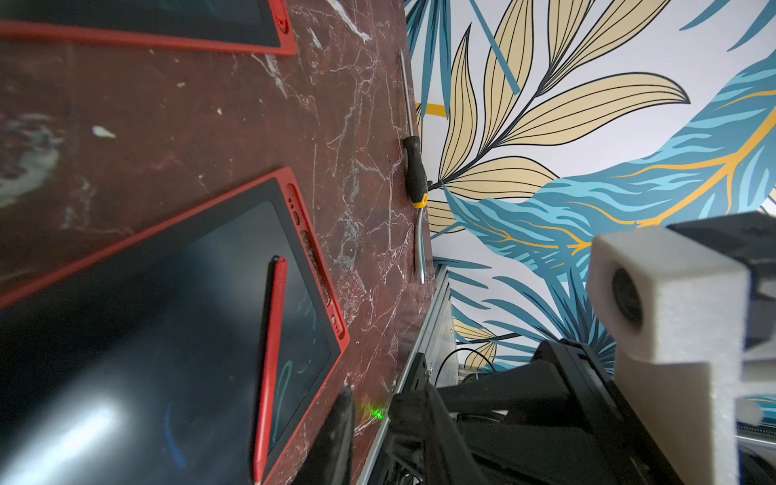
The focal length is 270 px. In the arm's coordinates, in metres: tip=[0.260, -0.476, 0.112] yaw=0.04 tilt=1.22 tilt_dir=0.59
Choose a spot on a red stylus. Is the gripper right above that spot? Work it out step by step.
Red stylus: at (281, 265)
Going straight down, the gripper lands at: (217, 357)
Gap right in the image ≈ 0.036 m
Gap up in the image ≈ 0.041 m
Image right, in the arm's axes = (cos(yaw), sin(yaw)) = (cos(0.04), sin(0.04)) = (0.999, 0.040)
Image up, in the arm's axes = (-sin(yaw), cos(yaw)) = (-0.040, 0.999)
Move = gap right * image right + gap up * image up = 0.036 * (0.999, 0.040) + 0.041 * (-0.040, 0.999) = (0.034, 0.042) m
Goal = tip + move = (0.260, -0.476) + (0.034, 0.042) = (0.294, -0.434) m
Distance to move = sqrt(0.034^2 + 0.042^2) = 0.054 m
Lined up (within 0.02 m)? 0.054 >= 0.02, so no
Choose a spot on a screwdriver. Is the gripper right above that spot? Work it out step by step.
Screwdriver: at (416, 182)
Going straight down, the gripper lands at: (217, 357)
Gap right in the image ≈ 0.251 m
Gap up in the image ≈ 0.135 m
Image right, in the arm's axes = (cos(yaw), sin(yaw)) = (cos(0.04), sin(0.04)) = (0.999, 0.040)
Image up, in the arm's axes = (-sin(yaw), cos(yaw)) = (-0.040, 0.999)
Move = gap right * image right + gap up * image up = 0.251 * (0.999, 0.040) + 0.135 * (-0.040, 0.999) = (0.245, 0.145) m
Goal = tip + move = (0.260, -0.476) + (0.245, 0.145) = (0.505, -0.331) m
Distance to move = sqrt(0.245^2 + 0.145^2) = 0.285 m
Lined up (within 0.02 m)? 0.285 >= 0.02, so no
